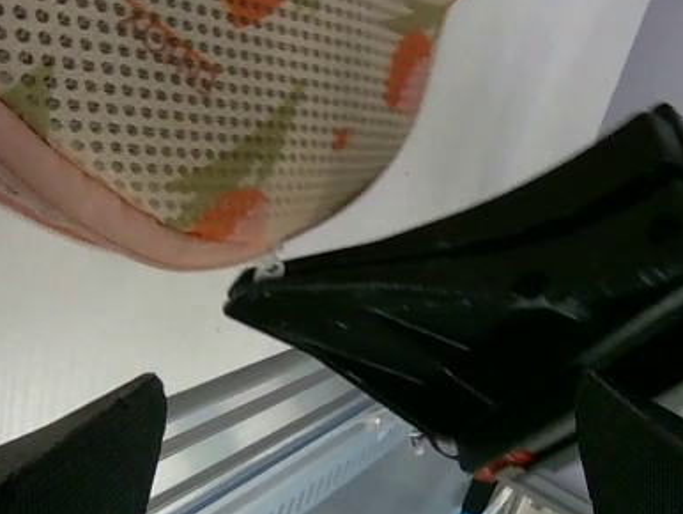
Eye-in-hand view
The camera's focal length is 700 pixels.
1. What is the lateral distance, with direction, from the gripper tips to the bag seen at x=170, y=59? Give it in millimeters. Format: JSON Use signs: + is right.
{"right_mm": -35}
2. Moving forward 19 mm along where it's aimed, does the hand stay short of the bag seen at x=170, y=59? Format: JSON
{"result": true}
